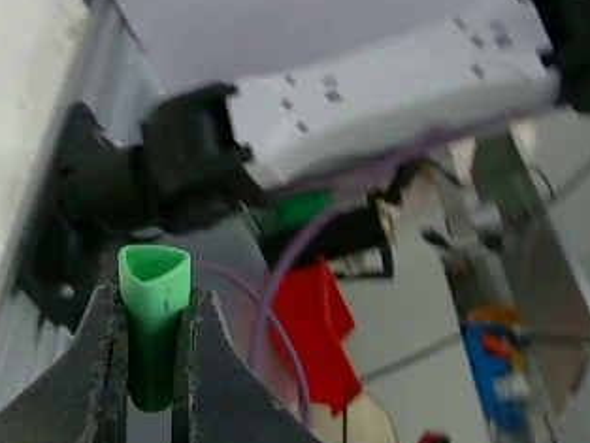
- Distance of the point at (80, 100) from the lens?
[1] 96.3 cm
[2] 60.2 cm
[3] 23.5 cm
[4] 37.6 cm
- 2
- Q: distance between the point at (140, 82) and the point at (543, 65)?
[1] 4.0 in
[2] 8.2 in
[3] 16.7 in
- 3
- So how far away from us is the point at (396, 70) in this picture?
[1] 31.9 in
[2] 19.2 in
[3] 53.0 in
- 2
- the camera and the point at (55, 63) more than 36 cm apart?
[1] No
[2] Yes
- 2
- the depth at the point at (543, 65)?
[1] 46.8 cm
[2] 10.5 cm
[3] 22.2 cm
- 1
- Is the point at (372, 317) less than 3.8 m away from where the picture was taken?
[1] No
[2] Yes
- 2
